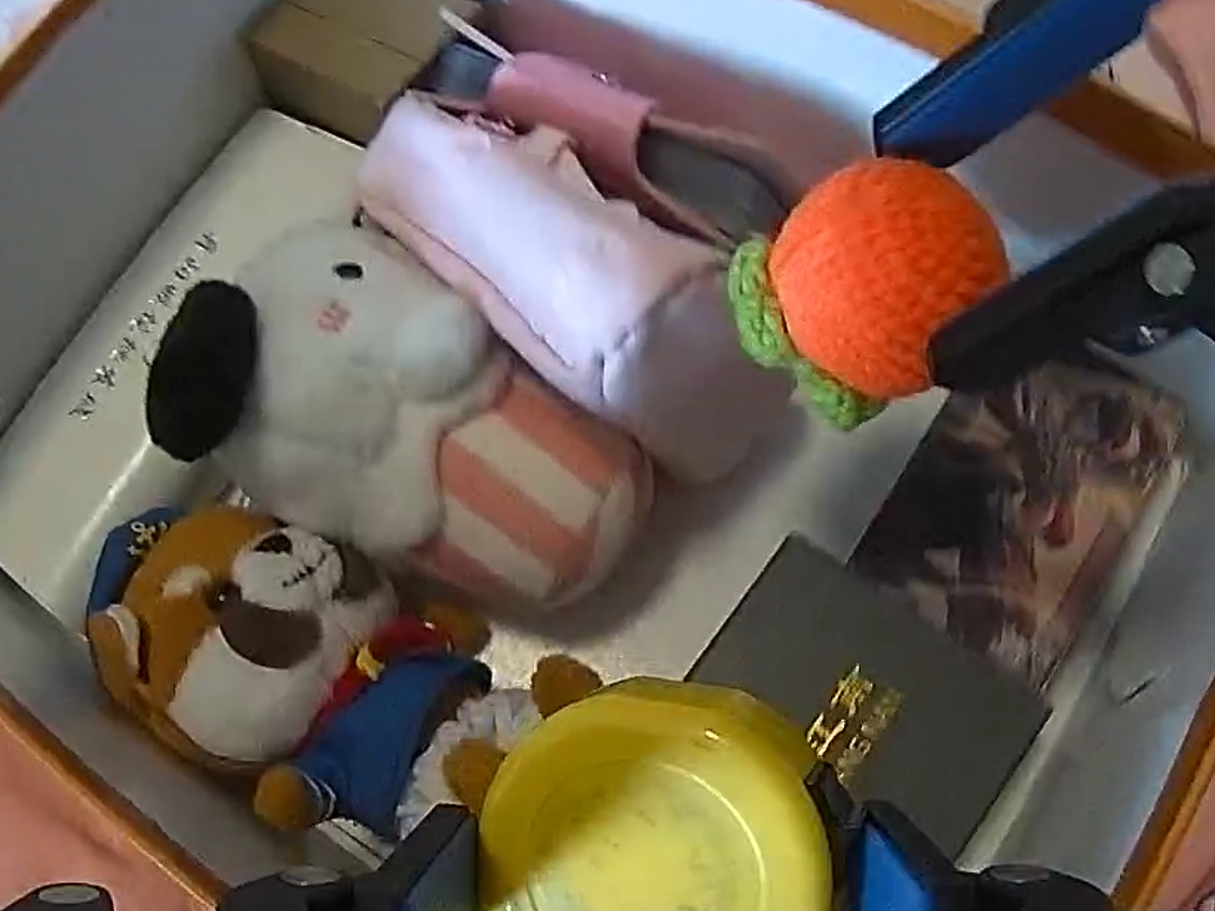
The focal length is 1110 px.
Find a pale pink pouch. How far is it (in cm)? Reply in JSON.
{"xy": [549, 258], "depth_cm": 21.6}
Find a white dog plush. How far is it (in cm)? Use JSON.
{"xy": [356, 377], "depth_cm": 22.6}
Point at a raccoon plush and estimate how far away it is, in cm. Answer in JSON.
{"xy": [252, 629], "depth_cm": 22.8}
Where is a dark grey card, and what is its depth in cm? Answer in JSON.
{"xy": [856, 696], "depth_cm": 24.5}
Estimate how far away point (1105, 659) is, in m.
0.256
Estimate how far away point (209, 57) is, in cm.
27.0
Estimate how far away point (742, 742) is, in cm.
14.1
